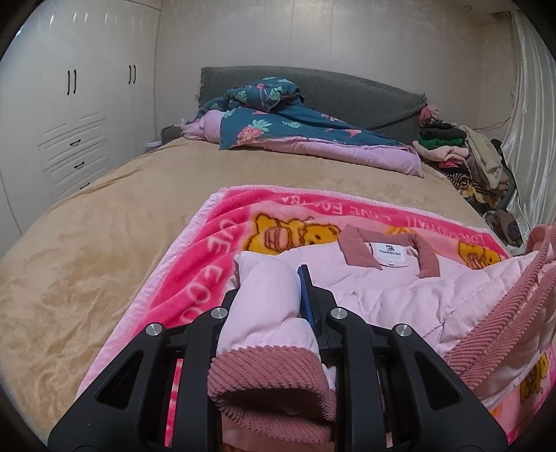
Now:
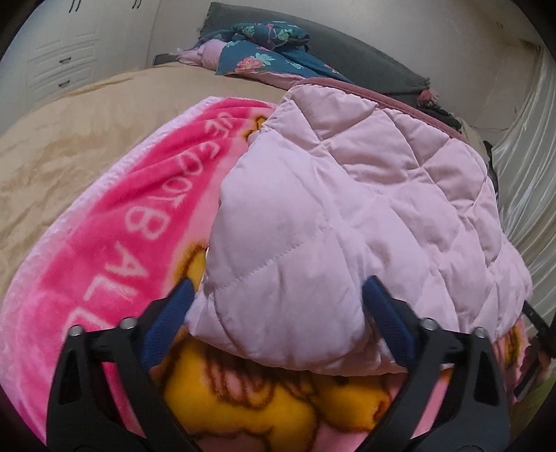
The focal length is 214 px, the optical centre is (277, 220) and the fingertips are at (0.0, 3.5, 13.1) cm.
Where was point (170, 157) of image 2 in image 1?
[181, 289]
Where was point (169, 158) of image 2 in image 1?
[180, 291]
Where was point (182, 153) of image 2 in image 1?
[191, 283]
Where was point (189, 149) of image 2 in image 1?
[197, 275]
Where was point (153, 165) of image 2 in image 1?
[169, 300]
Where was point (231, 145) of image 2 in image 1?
[232, 265]
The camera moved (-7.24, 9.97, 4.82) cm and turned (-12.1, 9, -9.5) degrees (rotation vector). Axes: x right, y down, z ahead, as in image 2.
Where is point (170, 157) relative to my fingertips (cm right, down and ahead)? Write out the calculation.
Same point in image 1: (181, 289)
Lens distortion: too large to triangulate
Depth ~ 24.7 cm
Right of the camera ~ -14.0 cm
Down from the camera ~ -8.3 cm
From the fingertips = (right, down, depth) - fingertips = (-14.0, -8.3, 24.7) - (0.0, 3.5, 13.1) = (-14.0, -11.8, 11.6) cm
Between the fingers? no
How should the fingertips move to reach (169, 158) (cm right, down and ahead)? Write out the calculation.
Same point in image 1: (180, 291)
Lens distortion: too large to triangulate
Depth ~ 24.5 cm
Right of the camera ~ -14.1 cm
Down from the camera ~ -8.1 cm
From the fingertips = (right, down, depth) - fingertips = (-14.1, -8.1, 24.5) - (0.0, 3.5, 13.1) = (-14.1, -11.6, 11.4) cm
Between the fingers? no
